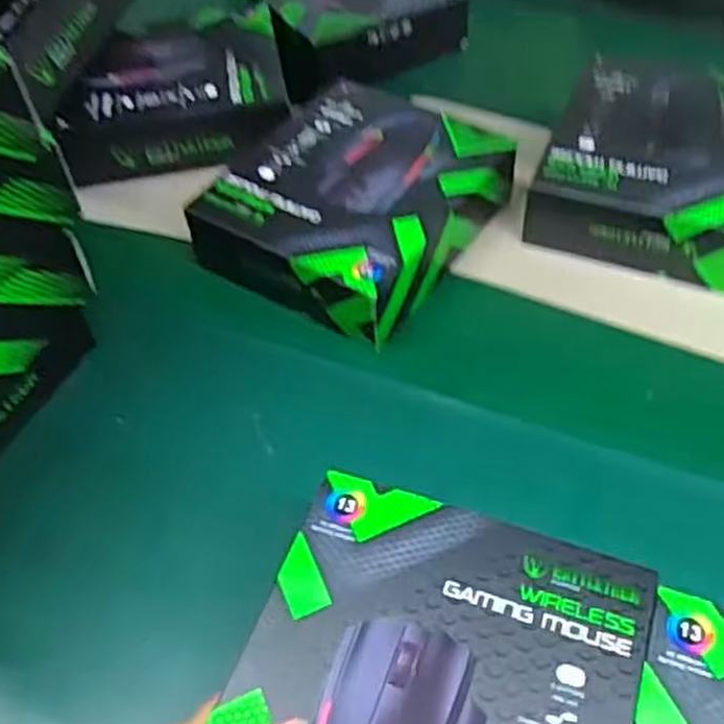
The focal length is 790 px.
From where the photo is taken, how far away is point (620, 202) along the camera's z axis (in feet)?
1.690

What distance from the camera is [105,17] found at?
0.641 metres

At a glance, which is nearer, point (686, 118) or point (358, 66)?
point (686, 118)

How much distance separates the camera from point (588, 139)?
0.550 metres

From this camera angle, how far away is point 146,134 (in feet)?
2.027

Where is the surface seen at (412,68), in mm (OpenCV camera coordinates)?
(46, -267, 720)

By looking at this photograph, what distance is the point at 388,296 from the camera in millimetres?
490

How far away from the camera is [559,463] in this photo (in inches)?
17.06

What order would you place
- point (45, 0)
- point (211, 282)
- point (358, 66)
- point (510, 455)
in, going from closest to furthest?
point (510, 455), point (211, 282), point (45, 0), point (358, 66)

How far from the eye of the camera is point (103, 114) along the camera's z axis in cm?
60.9

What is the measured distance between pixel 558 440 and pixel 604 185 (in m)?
0.190

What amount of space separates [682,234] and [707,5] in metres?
0.362

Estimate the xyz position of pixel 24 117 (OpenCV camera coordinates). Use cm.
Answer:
(-15.6, -11.3, 37.4)

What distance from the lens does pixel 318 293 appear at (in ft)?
1.657

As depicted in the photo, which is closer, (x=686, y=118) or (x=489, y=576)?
(x=489, y=576)

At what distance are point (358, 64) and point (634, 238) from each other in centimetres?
30.1

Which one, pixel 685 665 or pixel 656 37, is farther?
pixel 656 37

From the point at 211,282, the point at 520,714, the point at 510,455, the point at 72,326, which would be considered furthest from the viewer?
the point at 211,282

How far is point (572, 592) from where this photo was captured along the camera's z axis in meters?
0.334

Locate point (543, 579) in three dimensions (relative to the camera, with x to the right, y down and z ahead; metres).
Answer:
(0.079, 0.095, 0.338)

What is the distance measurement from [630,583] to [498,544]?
0.059m

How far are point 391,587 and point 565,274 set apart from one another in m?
0.288

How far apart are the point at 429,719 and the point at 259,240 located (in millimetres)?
314
